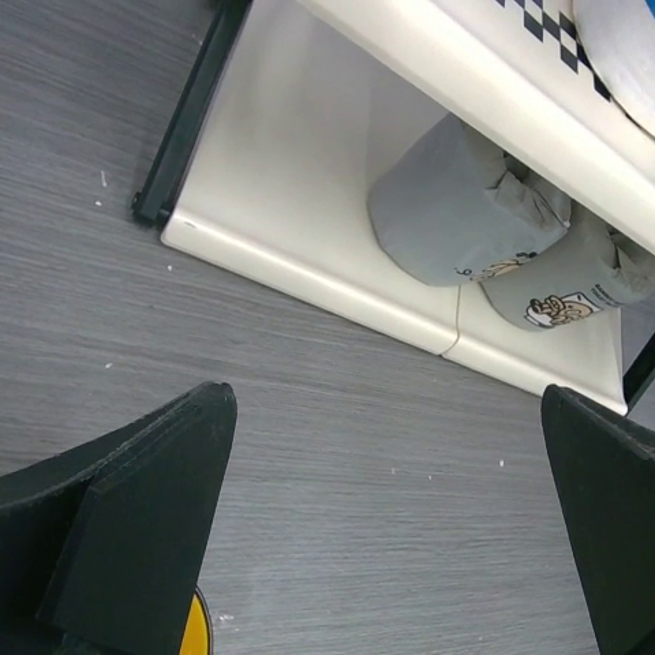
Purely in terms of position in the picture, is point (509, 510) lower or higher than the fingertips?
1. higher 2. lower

2

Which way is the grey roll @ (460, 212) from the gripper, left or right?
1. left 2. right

2

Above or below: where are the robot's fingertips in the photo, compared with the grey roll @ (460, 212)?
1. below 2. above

1

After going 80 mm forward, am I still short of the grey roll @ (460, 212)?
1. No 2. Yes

2

